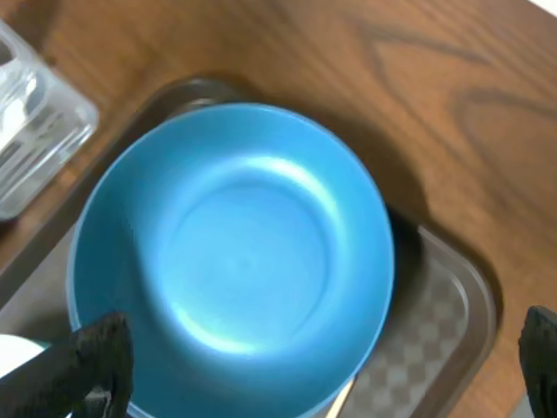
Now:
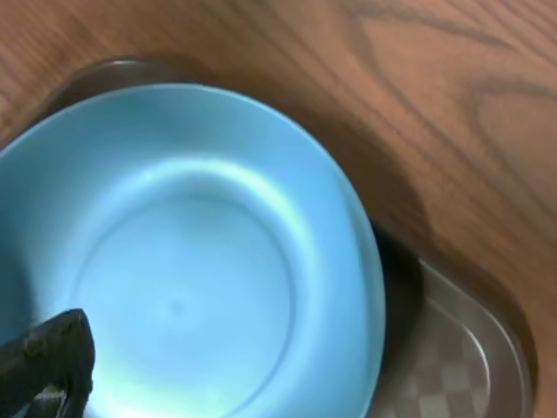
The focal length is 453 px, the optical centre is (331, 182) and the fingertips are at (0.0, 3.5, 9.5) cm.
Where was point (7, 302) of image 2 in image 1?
[124, 264]
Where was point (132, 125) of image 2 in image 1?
[209, 135]
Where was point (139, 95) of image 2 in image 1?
[213, 114]
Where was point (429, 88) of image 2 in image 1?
[427, 97]
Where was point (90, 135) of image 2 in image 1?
[179, 143]
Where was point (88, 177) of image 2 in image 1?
[176, 173]
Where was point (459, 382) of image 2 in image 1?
[446, 315]
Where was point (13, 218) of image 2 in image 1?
[127, 204]
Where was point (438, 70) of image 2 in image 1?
[434, 83]
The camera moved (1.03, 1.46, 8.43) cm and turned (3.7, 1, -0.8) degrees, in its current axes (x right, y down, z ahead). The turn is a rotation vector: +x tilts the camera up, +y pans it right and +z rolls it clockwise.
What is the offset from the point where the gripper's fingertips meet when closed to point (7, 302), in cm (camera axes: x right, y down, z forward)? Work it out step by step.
Same point in image 1: (124, 264)
Lens distortion: small
Corrected for the turn = (124, 264) rotated by (-3.7, -1, 0.8) degrees = (110, 292)
Disparity in x = 110 - 7 = 103 px
Pixels from centre = 110 - 331 = -221 px
Depth = (focal length × move right - pixels from centre × move ahead) / disparity = (453 × 1.03 - (-221) × 8.43) / 103 = (466.59 - (-1863.03)) / 103 = 2329.62 / 103 = 22.6 cm
Right of the camera ≈ -16.4 cm
Down from the camera ≈ 6.1 cm
From the fingertips = (right, down, depth) - fingertips = (-16.4, 6.1, 22.6) - (0.0, 3.5, 9.5) = (-16.4, 2.6, 13.1) cm
Between the fingers? no
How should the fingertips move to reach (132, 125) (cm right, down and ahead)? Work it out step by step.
Same point in image 1: (209, 135)
Lens distortion: small
Corrected for the turn = (209, 135) rotated by (-3.7, -1, 0.8) degrees = (202, 163)
Disparity in x = 202 - 132 = 70 px
Pixels from centre = 202 - 331 = -129 px
Depth = (focal length × move right - pixels from centre × move ahead) / disparity = (453 × 1.03 - (-129) × 8.43) / 70 = (466.59 - (-1087.47)) / 70 = 1554.06 / 70 = 22.2 cm
Right of the camera = (x - centre x) × depth / focal length = (132 - 331) × 22.2 / 453 = -9.8 cm
Down from the camera = (y - centre y) × depth / focal length = (125 - 182) × 22.2 / 453 = -2.8 cm
From the fingertips = (right, down, depth) - fingertips = (-9.8, -2.8, 22.2) - (0.0, 3.5, 9.5) = (-9.8, -6.3, 12.7) cm
Between the fingers? no
